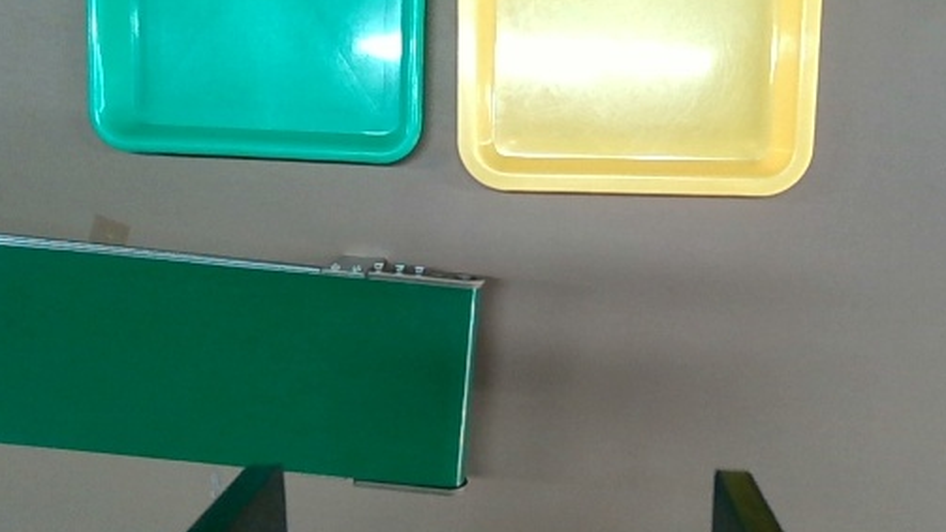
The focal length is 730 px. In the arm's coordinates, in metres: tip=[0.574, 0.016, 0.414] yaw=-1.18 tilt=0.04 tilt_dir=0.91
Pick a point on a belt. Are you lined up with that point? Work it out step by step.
Belt: pixel (200, 359)
Where the gripper would land: (545, 254)
Offset right in the image ≈ -0.248 m
Offset up in the image ≈ -0.064 m
Image right, in the arm's axes = (cos(yaw), sin(yaw)) = (cos(-1.18), sin(-1.18)) = (0.381, -0.925)
Image up, in the arm's axes = (-sin(yaw), cos(yaw)) = (0.925, 0.381)
Move = offset right × image right + offset up × image up = -0.248 × (0.381, -0.925) + (-0.064) × (0.925, 0.381) = (-0.154, 0.205) m
New position = tip + move = (0.574, 0.016) + (-0.154, 0.205) = (0.420, 0.221) m
Distance to move = √((-0.154)² + 0.205²) = 0.256 m
Lined up (within 0.02 m)? 0.256 ≥ 0.02, so no
